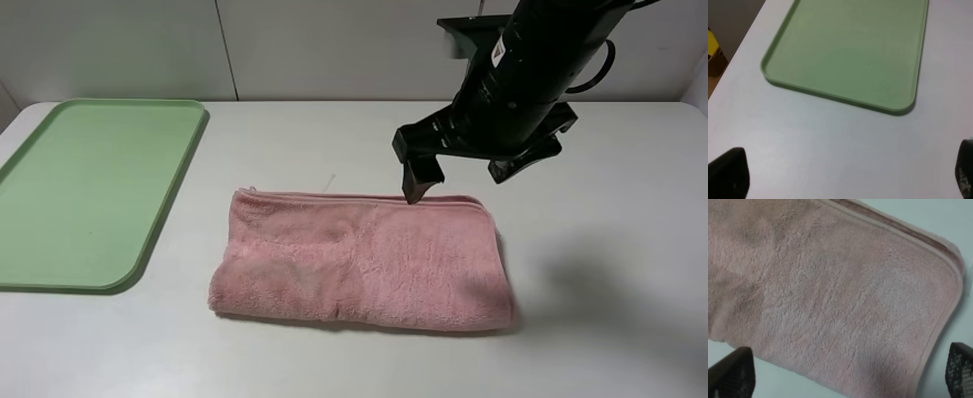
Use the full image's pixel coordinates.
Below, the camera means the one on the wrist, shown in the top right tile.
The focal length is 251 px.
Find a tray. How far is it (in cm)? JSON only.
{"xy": [849, 49], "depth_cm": 46.7}
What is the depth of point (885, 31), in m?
0.492
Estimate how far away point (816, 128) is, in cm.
38.8
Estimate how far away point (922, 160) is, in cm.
36.3
